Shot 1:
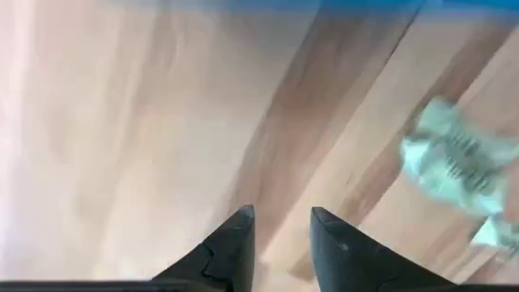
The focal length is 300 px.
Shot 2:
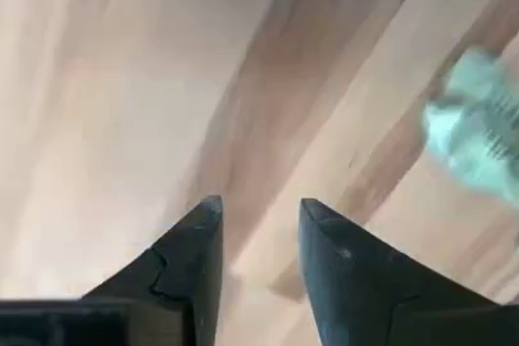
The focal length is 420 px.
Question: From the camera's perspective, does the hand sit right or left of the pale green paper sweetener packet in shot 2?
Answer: left

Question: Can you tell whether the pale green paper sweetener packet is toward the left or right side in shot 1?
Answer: right

